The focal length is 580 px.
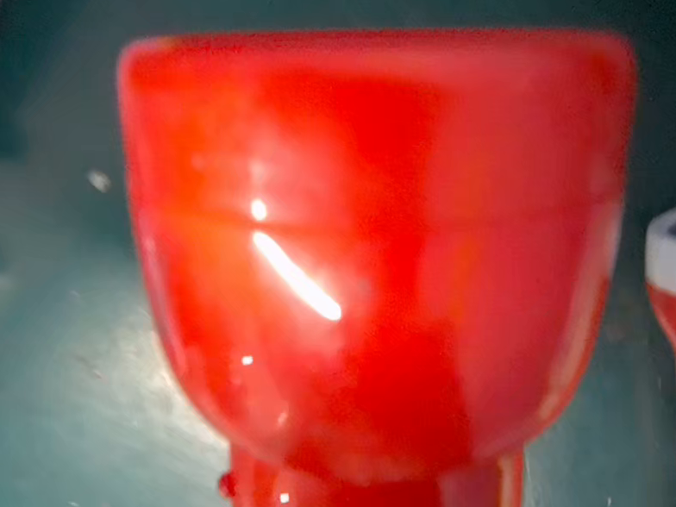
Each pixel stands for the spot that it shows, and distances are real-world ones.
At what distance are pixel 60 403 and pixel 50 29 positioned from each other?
115 mm

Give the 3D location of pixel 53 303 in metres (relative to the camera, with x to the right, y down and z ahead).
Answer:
(-0.097, 0.017, 0.201)

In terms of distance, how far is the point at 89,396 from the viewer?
202 mm

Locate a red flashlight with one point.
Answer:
(371, 269)

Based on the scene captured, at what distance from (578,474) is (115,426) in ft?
0.514

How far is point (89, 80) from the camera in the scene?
18.9 cm

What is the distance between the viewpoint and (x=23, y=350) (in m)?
0.205

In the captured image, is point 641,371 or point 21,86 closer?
point 641,371

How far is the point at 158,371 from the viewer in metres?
0.196

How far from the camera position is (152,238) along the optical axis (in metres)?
0.061

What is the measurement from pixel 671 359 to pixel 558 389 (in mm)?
131

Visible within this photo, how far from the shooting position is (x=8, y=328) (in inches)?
8.09

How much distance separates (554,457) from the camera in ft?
0.570

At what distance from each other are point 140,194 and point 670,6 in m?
0.151

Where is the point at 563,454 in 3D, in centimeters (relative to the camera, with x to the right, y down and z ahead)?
(7.0, 5.9, 17.3)

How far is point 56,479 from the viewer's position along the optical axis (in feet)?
0.688
